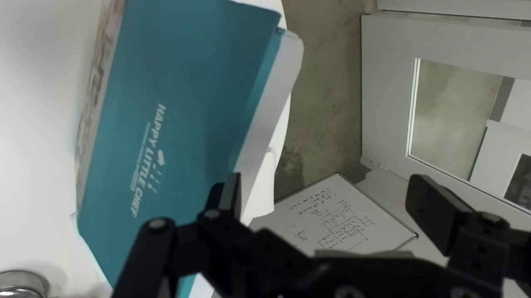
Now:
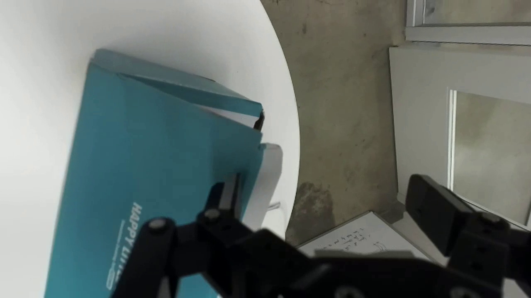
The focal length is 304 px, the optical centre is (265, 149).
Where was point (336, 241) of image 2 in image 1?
[305, 199]
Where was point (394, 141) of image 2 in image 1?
[361, 107]
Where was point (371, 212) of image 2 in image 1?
[337, 173]
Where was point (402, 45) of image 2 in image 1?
[374, 13]
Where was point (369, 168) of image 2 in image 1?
[337, 132]
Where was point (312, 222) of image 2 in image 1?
[283, 182]
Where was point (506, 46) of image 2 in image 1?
[466, 18]
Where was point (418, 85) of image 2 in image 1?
[386, 53]
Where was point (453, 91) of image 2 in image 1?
[417, 59]
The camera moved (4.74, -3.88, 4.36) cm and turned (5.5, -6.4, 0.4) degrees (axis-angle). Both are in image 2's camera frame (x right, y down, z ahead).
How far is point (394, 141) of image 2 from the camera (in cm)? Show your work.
Match in image 1: (361, 107)
Lens distortion: small
Without the rotation = (361, 107) rotated by (-5.5, 6.4, -0.4) degrees = (399, 134)
Disparity in y = 134 − 141 = -7 px, too small to triangulate
Depth by eye ≈ 169.5 cm
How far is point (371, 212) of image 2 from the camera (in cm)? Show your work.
Match in image 1: (337, 173)
Lens distortion: small
Without the rotation = (337, 173) rotated by (-5.5, 6.4, -0.4) degrees = (375, 203)
Disparity in y = 203 − 212 = -9 px, too small to triangulate
Depth by eye ≈ 180.3 cm
